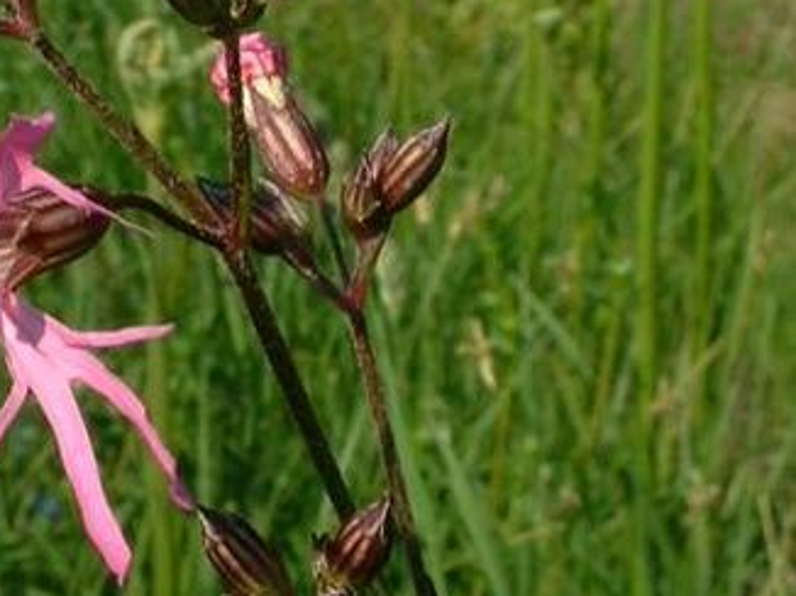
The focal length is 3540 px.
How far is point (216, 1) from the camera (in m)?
0.186
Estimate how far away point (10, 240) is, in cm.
19.8
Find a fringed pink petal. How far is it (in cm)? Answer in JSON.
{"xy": [67, 438], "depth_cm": 18.7}
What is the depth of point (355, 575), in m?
0.195
